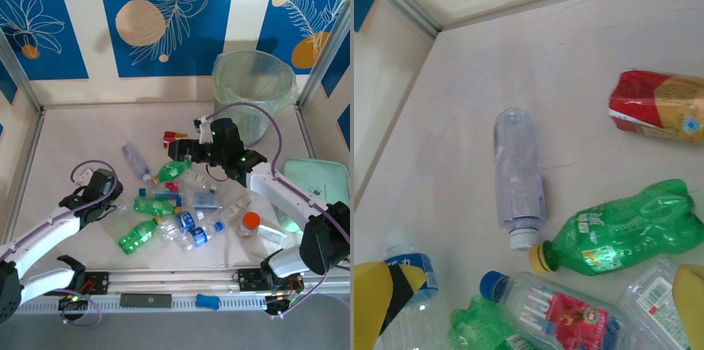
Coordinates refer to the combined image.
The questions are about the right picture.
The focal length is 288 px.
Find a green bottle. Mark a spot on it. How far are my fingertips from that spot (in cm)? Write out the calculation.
Where the fingertips would meet: pixel (532, 277), depth ≈ 9.4 cm
Green bottle: pixel (624, 230), depth ≈ 23.4 cm
Forward = object depth - fingertip depth = 23.4 - 9.4 = 14.0 cm
Right of the fingertips ≈ 7.8 cm
Down from the fingertips ≈ 1.2 cm
Straight-line distance = √(forward² + right² + down²) = √(14.0² + 7.8² + 1.2²) = 16.1 cm
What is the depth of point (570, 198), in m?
0.34
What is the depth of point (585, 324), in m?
0.23
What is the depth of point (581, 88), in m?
0.39
